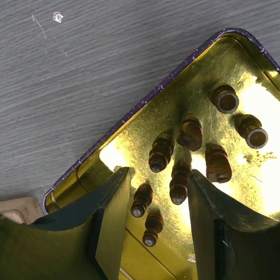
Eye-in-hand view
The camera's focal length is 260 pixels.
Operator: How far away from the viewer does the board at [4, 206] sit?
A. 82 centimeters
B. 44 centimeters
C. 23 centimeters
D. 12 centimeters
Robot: C.
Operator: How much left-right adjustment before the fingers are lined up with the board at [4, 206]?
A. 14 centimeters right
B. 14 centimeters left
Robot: B.
